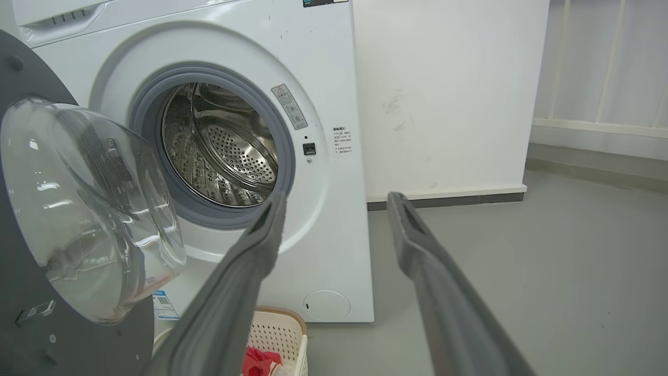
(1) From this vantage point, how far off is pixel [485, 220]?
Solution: approx. 101.1cm
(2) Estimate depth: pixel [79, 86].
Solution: approx. 45.7cm
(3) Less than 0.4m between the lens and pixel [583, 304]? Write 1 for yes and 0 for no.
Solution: 0
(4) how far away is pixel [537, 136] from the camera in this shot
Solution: approx. 136.4cm
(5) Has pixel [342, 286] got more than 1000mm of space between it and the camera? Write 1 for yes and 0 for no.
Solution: 0
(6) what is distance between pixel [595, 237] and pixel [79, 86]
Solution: approx. 147.1cm
